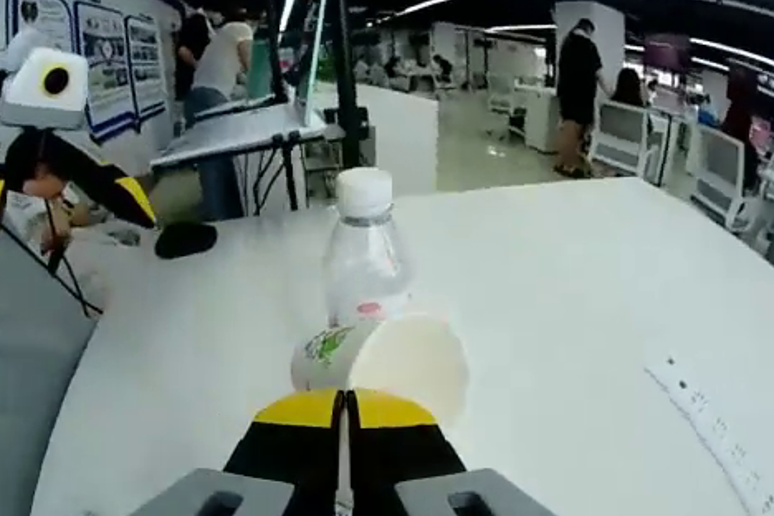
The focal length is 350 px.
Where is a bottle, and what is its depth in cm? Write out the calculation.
Position in the image: (367, 262)
Opposite edges: (328, 247), (404, 247)
Apparent size = 404 - 328 = 76 px
Real size ~ 4.7 cm
Depth = focal length * real size / apparent size = 350 * 4.7 / 76 = 21.6 cm
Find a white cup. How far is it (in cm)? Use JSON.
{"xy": [409, 358], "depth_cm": 14.0}
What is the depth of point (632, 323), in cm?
28.7
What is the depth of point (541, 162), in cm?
329.1
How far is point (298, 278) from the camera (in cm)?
41.7
